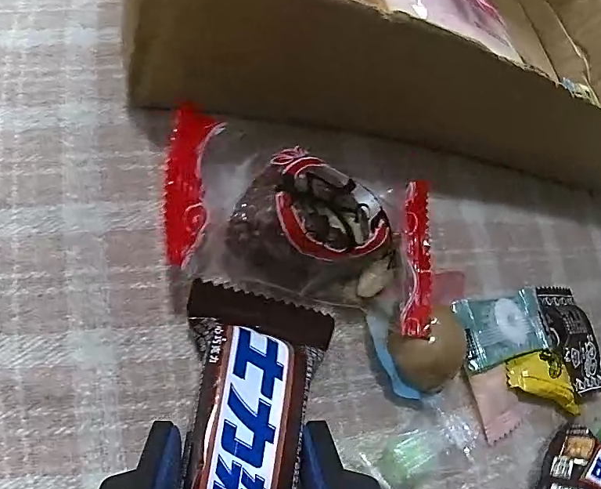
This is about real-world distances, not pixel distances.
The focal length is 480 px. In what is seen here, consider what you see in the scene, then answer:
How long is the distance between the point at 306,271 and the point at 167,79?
0.235ft

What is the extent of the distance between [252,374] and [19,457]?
66 mm

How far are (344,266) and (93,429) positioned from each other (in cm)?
8.1

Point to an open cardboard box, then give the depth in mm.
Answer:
(327,49), 130 mm

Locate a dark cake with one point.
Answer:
(304, 228)

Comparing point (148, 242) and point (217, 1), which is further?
point (148, 242)

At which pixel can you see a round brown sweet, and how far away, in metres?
[424,351], 0.140 metres

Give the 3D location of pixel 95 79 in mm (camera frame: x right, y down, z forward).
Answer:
(-68, -59, 150)

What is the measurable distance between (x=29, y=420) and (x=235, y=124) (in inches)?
4.50

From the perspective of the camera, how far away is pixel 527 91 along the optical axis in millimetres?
146

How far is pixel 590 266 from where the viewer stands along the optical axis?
0.215 m

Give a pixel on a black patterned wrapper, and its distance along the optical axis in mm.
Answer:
[573, 346], 174 mm

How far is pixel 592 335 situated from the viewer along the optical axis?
0.180 meters

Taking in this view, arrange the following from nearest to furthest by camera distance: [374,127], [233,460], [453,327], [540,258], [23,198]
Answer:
[233,460] → [23,198] → [453,327] → [374,127] → [540,258]

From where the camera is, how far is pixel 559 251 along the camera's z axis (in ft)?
0.679

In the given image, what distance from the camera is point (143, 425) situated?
116 mm

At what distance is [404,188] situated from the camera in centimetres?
18.0

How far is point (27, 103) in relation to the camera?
0.451 feet

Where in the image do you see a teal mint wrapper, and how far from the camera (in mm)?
(492, 330), 162 mm

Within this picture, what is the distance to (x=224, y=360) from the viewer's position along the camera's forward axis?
0.374 ft

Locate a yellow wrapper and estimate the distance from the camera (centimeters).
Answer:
(543, 381), 16.2 centimeters

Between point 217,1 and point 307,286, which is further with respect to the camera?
point 307,286

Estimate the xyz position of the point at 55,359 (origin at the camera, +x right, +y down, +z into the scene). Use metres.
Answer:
(-0.065, 0.029, 0.114)
